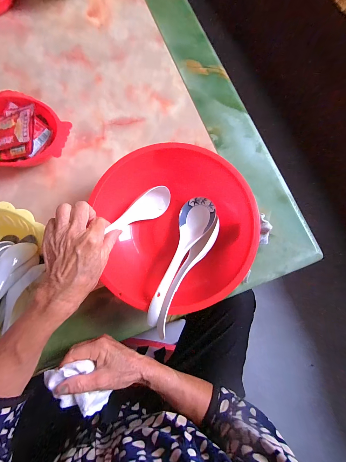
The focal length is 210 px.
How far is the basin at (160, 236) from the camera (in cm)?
33.9
